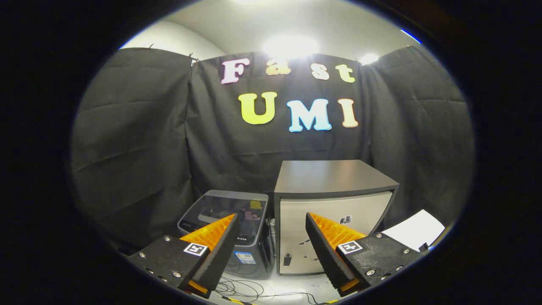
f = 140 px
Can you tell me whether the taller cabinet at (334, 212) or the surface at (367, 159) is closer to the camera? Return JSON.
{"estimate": "taller cabinet at (334, 212)"}
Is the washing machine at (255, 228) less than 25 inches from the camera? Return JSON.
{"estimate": true}
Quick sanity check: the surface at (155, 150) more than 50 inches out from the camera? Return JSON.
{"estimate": false}
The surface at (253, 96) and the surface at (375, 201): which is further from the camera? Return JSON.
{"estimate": "surface at (253, 96)"}
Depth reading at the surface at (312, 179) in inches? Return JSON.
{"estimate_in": 16.1}
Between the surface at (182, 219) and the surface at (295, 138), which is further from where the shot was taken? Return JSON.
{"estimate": "surface at (295, 138)"}
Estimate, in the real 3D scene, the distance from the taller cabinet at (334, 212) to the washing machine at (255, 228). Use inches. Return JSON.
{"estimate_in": 12.4}
